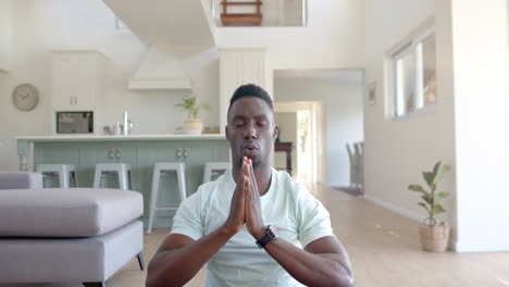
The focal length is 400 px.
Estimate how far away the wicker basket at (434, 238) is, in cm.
296.5
